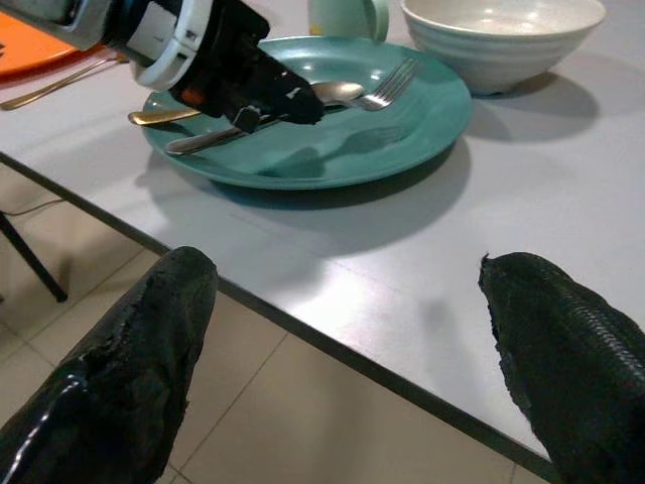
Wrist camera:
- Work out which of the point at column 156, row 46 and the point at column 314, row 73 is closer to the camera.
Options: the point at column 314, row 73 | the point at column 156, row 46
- the point at column 156, row 46
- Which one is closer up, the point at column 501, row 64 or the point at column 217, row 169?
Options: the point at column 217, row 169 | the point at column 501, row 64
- the point at column 217, row 169
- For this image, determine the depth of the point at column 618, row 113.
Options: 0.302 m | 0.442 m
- 0.302 m
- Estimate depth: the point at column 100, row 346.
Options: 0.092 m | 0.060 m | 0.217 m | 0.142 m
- 0.060 m
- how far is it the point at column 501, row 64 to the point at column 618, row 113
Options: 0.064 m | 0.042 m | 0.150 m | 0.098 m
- 0.098 m
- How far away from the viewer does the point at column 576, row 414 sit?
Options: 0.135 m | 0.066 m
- 0.066 m
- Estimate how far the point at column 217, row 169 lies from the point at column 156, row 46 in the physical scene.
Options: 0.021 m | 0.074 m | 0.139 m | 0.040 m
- 0.074 m
